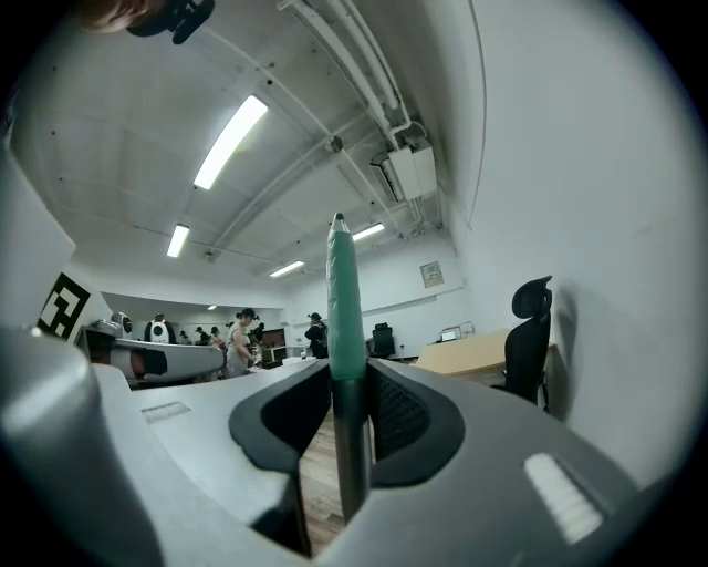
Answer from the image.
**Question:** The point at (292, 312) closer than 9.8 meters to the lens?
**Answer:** Yes

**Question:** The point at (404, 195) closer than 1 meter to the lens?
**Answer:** No

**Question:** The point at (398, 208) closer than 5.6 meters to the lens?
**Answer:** Yes

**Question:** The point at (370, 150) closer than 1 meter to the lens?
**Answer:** No

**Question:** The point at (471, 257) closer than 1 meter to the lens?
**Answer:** No

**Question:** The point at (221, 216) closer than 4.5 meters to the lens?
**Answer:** Yes

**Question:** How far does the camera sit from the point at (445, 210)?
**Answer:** Approx. 2.87 meters

